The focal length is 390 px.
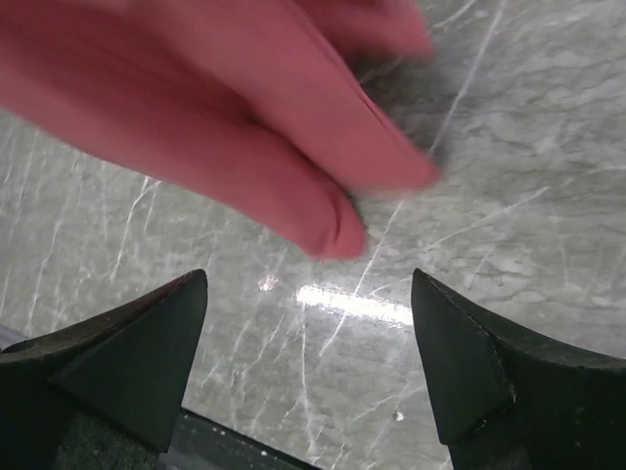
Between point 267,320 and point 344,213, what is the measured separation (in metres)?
0.135

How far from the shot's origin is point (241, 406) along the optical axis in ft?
1.269

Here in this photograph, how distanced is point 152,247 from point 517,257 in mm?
373

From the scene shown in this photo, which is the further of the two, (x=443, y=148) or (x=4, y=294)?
(x=4, y=294)

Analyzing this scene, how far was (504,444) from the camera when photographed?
74mm

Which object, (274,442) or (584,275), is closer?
(584,275)

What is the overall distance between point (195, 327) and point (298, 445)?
0.276m

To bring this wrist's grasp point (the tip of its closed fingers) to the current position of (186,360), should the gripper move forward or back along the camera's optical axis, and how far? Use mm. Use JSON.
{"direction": "back", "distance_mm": 21}

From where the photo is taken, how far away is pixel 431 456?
301 mm

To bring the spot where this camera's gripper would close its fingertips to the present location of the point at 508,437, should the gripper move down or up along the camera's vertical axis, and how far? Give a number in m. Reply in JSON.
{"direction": "down", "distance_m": 0.020}

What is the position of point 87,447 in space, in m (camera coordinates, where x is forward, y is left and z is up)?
(0.077, 0.047, -0.043)

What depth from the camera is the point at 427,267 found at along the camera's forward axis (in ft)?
0.979

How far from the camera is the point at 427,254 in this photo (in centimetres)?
29.8

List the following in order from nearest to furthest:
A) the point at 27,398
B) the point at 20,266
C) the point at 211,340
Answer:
the point at 27,398 < the point at 211,340 < the point at 20,266

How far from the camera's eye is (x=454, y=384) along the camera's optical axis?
0.327 feet

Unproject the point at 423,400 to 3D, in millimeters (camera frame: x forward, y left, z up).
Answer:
(303, -81, -133)

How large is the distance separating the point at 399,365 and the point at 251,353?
149 mm

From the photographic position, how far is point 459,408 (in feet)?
0.317

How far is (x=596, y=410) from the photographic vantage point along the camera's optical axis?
5.2 cm

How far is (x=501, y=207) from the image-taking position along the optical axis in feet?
0.898

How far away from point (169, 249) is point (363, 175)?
25.0 cm

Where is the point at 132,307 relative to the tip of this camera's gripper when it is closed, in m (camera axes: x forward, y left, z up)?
(-0.044, 0.047, -0.002)

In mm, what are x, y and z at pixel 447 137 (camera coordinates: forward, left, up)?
(289, -96, 72)

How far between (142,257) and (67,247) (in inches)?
5.94

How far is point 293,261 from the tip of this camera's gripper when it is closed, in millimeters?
205

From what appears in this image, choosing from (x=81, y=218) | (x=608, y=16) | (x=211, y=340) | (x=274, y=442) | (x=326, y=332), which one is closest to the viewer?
(x=608, y=16)

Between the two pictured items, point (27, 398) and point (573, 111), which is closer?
point (27, 398)
